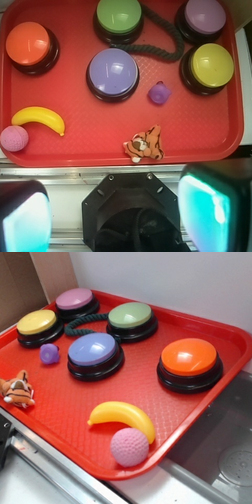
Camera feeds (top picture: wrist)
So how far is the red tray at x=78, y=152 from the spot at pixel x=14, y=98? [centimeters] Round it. 14 centimeters
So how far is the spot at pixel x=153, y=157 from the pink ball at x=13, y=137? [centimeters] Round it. 21 centimeters
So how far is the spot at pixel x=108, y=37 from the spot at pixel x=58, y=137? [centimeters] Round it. 18 centimeters
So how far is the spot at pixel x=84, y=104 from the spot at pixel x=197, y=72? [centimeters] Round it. 18 centimeters
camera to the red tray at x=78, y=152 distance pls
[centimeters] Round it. 28 centimeters
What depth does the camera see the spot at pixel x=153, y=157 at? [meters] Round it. 0.25 meters
